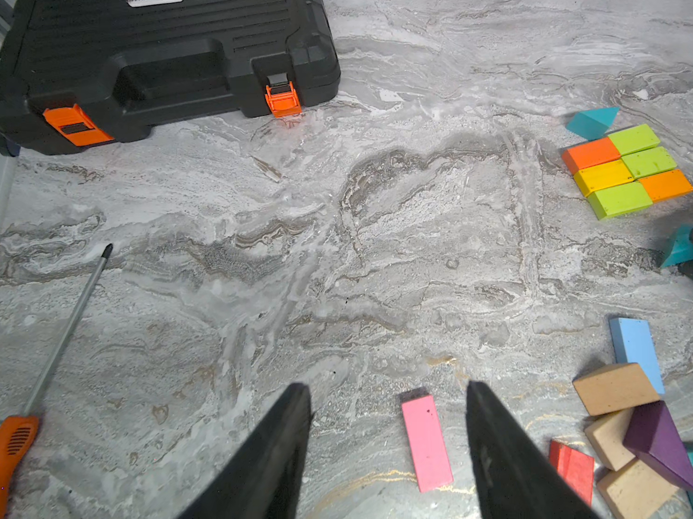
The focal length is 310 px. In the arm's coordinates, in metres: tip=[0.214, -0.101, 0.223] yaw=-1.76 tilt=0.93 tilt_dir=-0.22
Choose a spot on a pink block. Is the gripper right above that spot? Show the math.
Pink block: pixel (426, 441)
Spot straight below the gripper: (381, 393)
Gap right in the picture ≈ 0.038 m
Gap up in the picture ≈ -0.033 m
Picture right, in the arm's axes = (cos(yaw), sin(yaw)) = (cos(-1.76), sin(-1.76)) = (-0.188, -0.982)
Picture up, in the arm's axes = (-sin(yaw), cos(yaw)) = (0.982, -0.188)
Move = gap right × picture right + gap up × picture up = 0.038 × (-0.188, -0.982) + (-0.033) × (0.982, -0.188) = (-0.040, -0.031) m
New position = tip + move = (0.214, -0.101) + (-0.040, -0.031) = (0.174, -0.132) m
Length of the move = √((-0.040)² + (-0.031)²) = 0.051 m
Lined up (within 0.02 m)? 0.051 ≥ 0.02, so no
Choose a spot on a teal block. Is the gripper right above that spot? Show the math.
Teal block: pixel (678, 252)
Spot straight below the gripper: (381, 393)
Gap right in the picture ≈ 0.311 m
Gap up in the picture ≈ 0.123 m
Picture right, in the arm's axes = (cos(yaw), sin(yaw)) = (cos(-1.76), sin(-1.76)) = (-0.188, -0.982)
Picture up, in the arm's axes = (-sin(yaw), cos(yaw)) = (0.982, -0.188)
Move = gap right × picture right + gap up × picture up = 0.311 × (-0.188, -0.982) + 0.123 × (0.982, -0.188) = (0.062, -0.329) m
New position = tip + move = (0.214, -0.101) + (0.062, -0.329) = (0.276, -0.430) m
Length of the move = √(0.062² + (-0.329)²) = 0.335 m
Lined up (within 0.02 m)? 0.335 ≥ 0.02, so no
